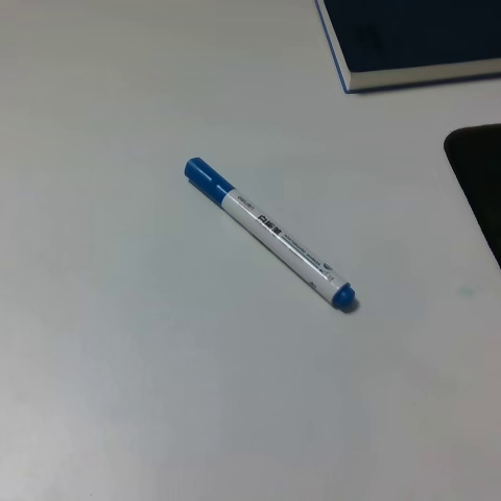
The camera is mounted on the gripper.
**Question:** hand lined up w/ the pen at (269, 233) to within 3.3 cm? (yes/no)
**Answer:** no

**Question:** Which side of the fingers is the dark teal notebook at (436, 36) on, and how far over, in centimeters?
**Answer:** Best guess: 16.0 cm to the right.

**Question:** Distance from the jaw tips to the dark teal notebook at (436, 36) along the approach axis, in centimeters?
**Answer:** The dark teal notebook at (436, 36) is 40.6 cm ahead.

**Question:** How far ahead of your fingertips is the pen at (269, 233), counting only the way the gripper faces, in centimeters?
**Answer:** 25.5 cm from the fingertips.

